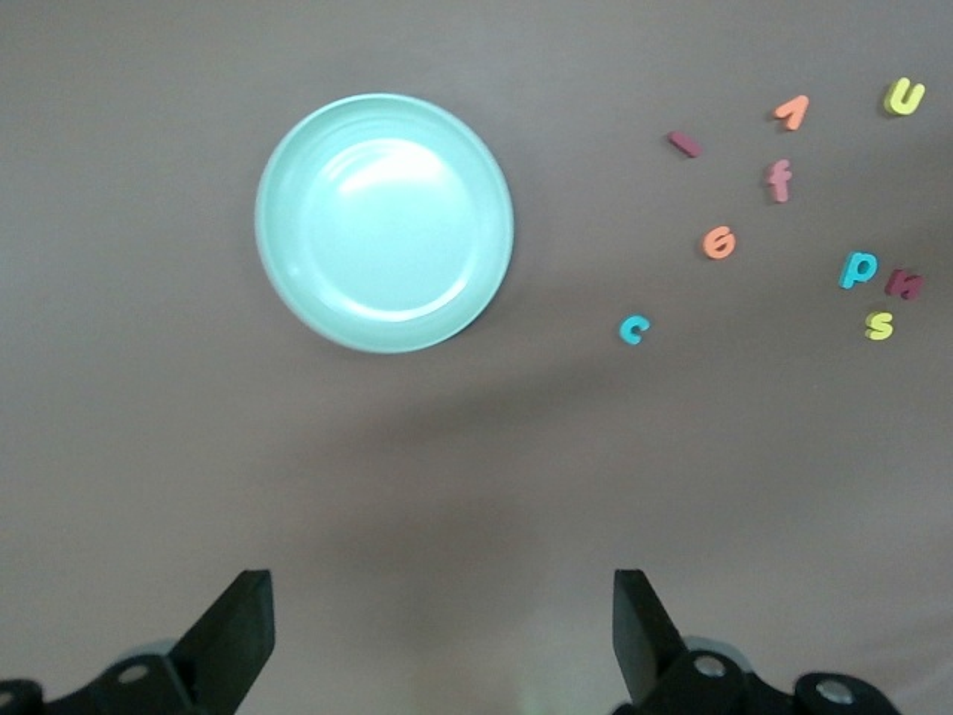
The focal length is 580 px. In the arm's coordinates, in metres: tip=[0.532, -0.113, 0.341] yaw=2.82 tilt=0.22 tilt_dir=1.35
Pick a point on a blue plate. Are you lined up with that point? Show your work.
Blue plate: at (384, 209)
Spot straight below the gripper: (459, 319)
Offset right in the picture ~ -0.057 m
Offset up in the picture ~ 0.088 m
Picture right, in the arm's axes = (cos(yaw), sin(yaw)) = (cos(2.82), sin(2.82)) = (-0.949, 0.316)
Picture up, in the arm's axes = (-sin(yaw), cos(yaw)) = (-0.316, -0.949)
Move = offset right * picture right + offset up * picture up = -0.057 * (-0.949, 0.316) + 0.088 * (-0.316, -0.949) = (0.026, -0.102) m
Target = tip + move = (0.532, -0.113) + (0.026, -0.102) = (0.558, -0.215) m
Length of the move = sqrt(0.026**2 + (-0.102)**2) = 0.105 m
Lined up (within 0.02 m)? 0.105 >= 0.02, so no
